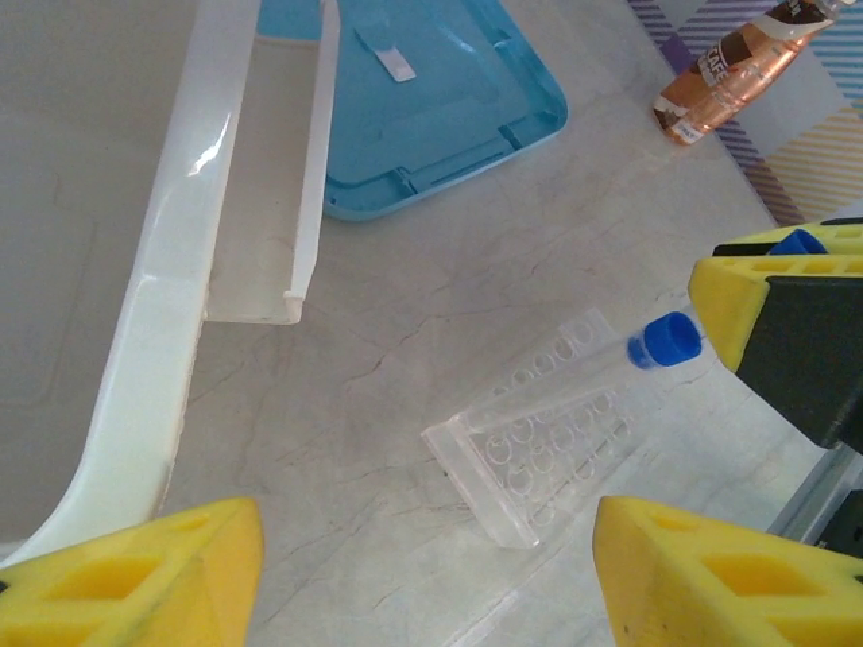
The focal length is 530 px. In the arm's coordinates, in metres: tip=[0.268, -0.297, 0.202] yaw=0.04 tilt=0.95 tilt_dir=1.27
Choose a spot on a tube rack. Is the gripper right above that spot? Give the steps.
Tube rack: at (540, 452)
Going straight down, the gripper lands at: (262, 549)
Offset right in the picture ≈ 0.155 m
Offset up in the picture ≈ 0.055 m
Picture right, in the arm's axes = (cos(yaw), sin(yaw)) = (cos(0.04), sin(0.04)) = (0.999, 0.040)
Picture up, in the arm's axes = (-sin(yaw), cos(yaw)) = (-0.040, 0.999)
Move = offset right * picture right + offset up * picture up = 0.155 * (0.999, 0.040) + 0.055 * (-0.040, 0.999) = (0.153, 0.061) m
New position = tip + move = (0.268, -0.297) + (0.153, 0.061) = (0.421, -0.236) m
Length of the move = sqrt(0.153^2 + 0.061^2) = 0.165 m
Lined up (within 0.02 m)? 0.165 >= 0.02, so no
